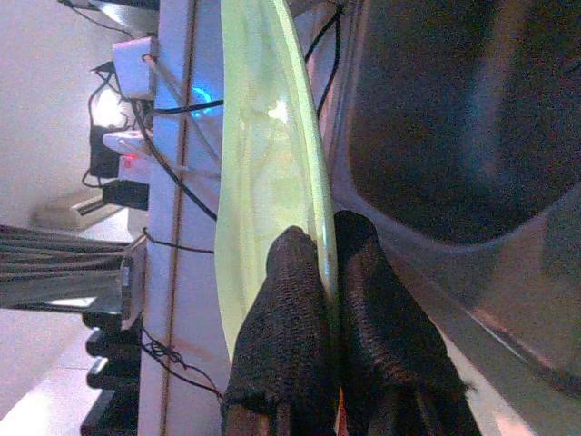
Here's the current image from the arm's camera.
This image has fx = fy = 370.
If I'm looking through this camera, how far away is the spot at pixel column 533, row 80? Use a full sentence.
The spot at pixel column 533, row 80 is at a depth of 363 mm.
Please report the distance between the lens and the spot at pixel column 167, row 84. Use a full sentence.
The range from the camera to the spot at pixel column 167, row 84 is 452 mm.
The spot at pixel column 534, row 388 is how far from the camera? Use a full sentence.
Looking through the camera, the spot at pixel column 534, row 388 is about 121 mm away.
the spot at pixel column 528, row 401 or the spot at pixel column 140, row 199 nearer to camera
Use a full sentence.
Looking at the spot at pixel column 528, row 401 and the spot at pixel column 140, row 199, the camera sits closer to the spot at pixel column 528, row 401.
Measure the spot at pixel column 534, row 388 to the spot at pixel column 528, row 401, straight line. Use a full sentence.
The spot at pixel column 534, row 388 and the spot at pixel column 528, row 401 sit about 5 mm from each other.
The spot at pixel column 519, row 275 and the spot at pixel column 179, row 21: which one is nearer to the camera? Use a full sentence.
Of the spot at pixel column 519, row 275 and the spot at pixel column 179, row 21, the one in front from the camera's view is the spot at pixel column 519, row 275.
